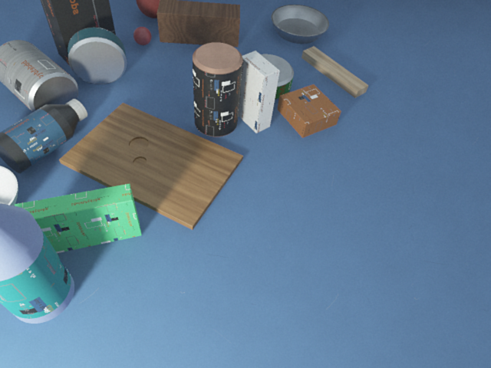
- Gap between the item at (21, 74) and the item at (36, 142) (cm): 0.8
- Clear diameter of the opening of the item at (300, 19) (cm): 10.7
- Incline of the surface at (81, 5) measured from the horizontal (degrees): 90
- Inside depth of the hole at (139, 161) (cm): 0.3
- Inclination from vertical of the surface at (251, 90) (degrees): 0
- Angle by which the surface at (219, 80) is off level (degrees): 90
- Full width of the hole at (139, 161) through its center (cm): 1.8
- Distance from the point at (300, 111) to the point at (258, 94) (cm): 8.2
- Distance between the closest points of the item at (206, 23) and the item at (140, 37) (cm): 1.4
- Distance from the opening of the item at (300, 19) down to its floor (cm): 2.2
